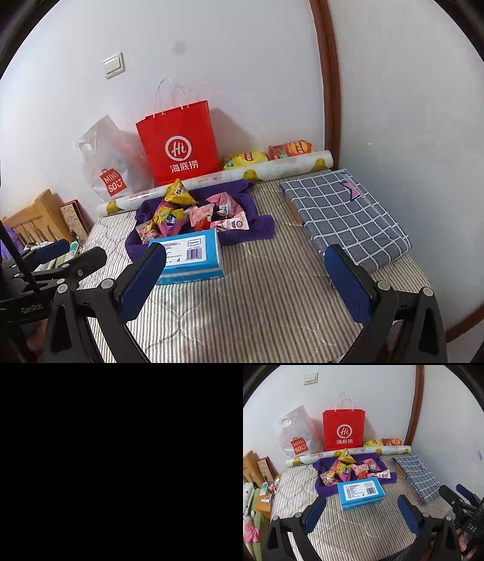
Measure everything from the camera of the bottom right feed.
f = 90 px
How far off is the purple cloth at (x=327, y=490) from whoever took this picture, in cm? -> 33.5 centimeters
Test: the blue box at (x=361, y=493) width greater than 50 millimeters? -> yes
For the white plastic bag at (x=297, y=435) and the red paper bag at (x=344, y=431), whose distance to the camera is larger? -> the red paper bag
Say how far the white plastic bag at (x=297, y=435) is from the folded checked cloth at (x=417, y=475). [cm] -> 68.7 centimeters
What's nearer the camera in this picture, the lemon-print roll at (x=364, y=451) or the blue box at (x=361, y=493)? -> the blue box
